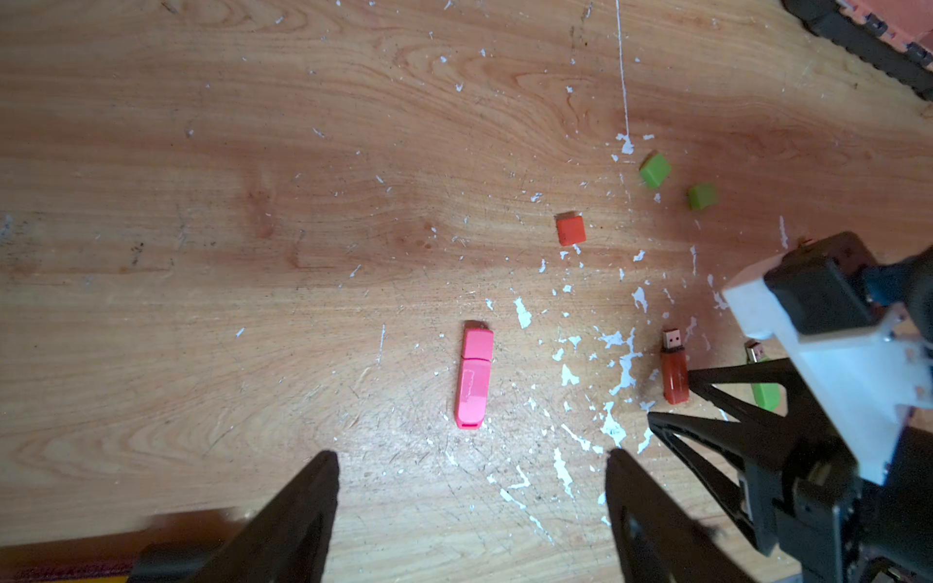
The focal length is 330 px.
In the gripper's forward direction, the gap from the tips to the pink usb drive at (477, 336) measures eleven centimetres.
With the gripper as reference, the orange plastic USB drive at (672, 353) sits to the right.
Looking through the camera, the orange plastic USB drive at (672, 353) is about twenty-five centimetres away.
